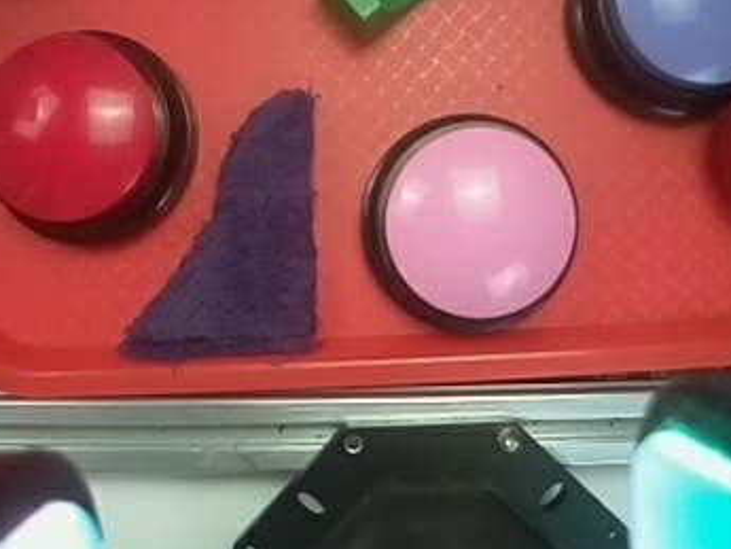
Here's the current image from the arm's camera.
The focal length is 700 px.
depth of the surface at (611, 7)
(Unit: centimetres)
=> 25.9 cm
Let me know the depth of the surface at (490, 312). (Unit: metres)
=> 0.259 m
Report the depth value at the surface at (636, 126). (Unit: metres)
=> 0.288 m
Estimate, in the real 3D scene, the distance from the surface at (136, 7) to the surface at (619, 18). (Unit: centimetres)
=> 19.5 cm
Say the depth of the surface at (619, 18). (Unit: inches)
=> 10.1 in
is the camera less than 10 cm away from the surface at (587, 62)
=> no
